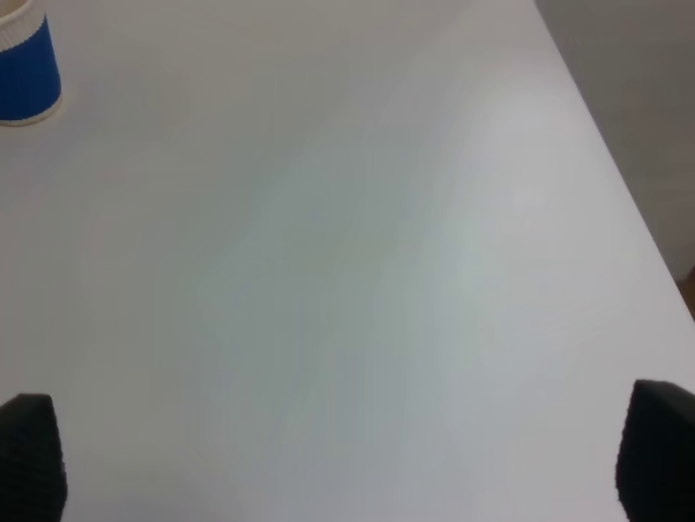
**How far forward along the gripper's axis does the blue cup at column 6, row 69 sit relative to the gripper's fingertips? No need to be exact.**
39 cm

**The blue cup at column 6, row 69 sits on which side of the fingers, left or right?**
left

